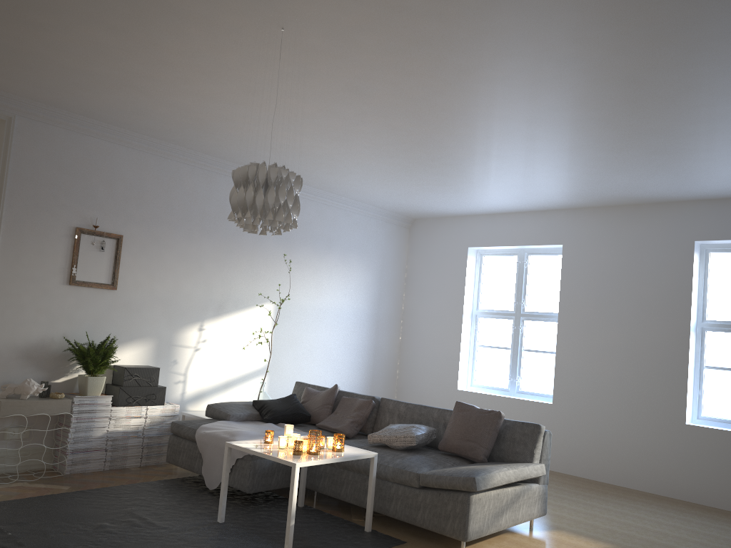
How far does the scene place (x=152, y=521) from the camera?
3.89m

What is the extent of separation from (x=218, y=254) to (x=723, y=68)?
14.5ft

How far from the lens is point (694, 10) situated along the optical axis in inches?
108

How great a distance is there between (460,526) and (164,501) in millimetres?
2021

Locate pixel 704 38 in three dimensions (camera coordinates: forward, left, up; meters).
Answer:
(2.96, -1.59, 1.15)

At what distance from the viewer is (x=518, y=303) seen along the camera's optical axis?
735 centimetres

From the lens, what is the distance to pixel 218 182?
240 inches

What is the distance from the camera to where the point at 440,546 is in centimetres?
392

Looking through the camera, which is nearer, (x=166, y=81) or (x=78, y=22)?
(x=78, y=22)

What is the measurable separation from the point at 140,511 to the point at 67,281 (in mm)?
2013

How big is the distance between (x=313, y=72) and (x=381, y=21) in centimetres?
79

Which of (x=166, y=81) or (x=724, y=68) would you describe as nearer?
(x=724, y=68)

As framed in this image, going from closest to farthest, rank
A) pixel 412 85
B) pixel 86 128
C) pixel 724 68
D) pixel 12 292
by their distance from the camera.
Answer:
pixel 724 68 < pixel 412 85 < pixel 12 292 < pixel 86 128

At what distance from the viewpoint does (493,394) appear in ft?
23.6

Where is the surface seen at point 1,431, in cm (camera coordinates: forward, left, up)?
(471, 271, -110)

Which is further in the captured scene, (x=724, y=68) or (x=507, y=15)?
(x=724, y=68)

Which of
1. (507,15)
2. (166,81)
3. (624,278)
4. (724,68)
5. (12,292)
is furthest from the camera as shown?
(624,278)

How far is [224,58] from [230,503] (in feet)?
9.68

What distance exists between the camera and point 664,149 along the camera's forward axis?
4.60 m

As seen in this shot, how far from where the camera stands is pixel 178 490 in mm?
4636

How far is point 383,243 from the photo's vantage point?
7.92m

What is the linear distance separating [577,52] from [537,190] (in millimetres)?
2980

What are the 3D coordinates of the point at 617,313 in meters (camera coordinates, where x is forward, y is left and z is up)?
(6.38, -2.53, -0.30)
